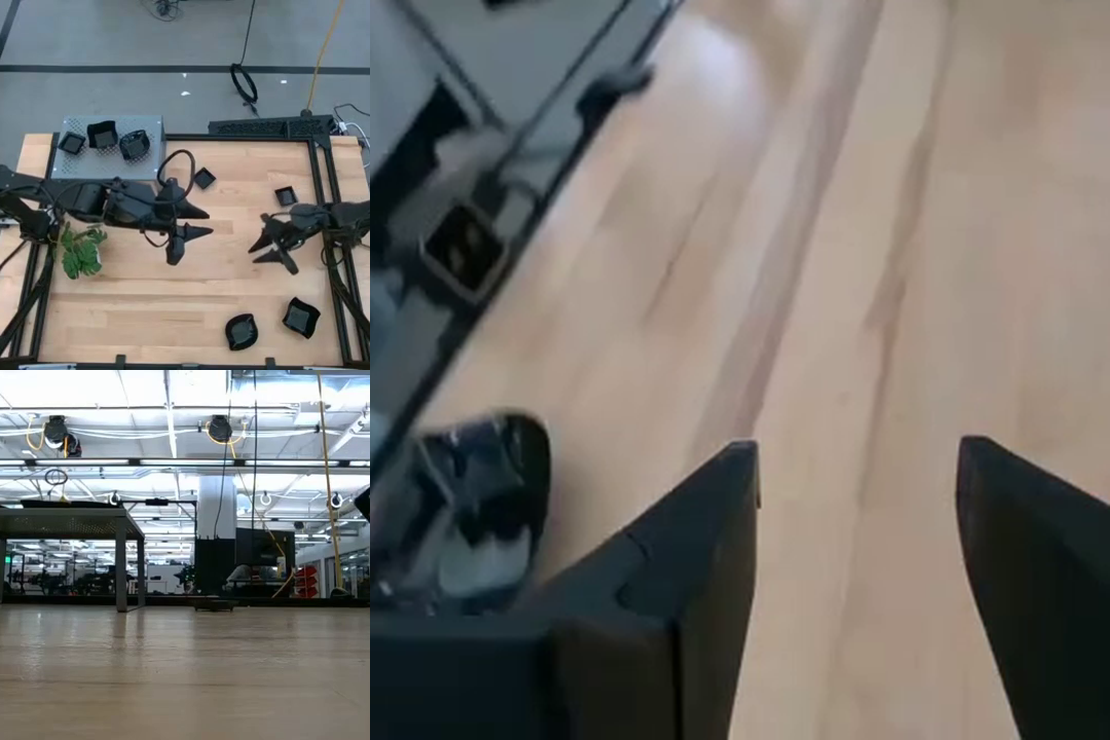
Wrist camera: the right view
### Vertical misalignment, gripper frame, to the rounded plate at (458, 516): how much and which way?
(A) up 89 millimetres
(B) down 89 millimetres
(B)

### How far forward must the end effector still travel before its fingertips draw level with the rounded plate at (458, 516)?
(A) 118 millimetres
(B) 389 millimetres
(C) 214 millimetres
(A)

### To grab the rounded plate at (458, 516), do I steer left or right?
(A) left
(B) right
(A)

